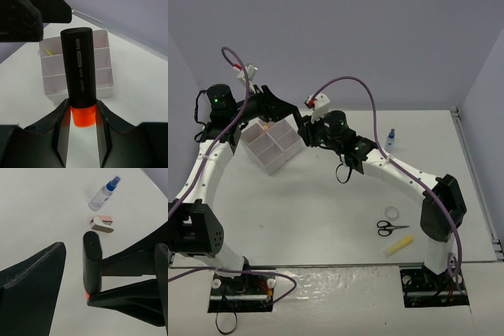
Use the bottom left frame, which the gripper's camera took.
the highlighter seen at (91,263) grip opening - 1.4 centimetres
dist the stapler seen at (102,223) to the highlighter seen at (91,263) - 42.5 centimetres
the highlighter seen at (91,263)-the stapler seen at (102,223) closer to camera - the highlighter
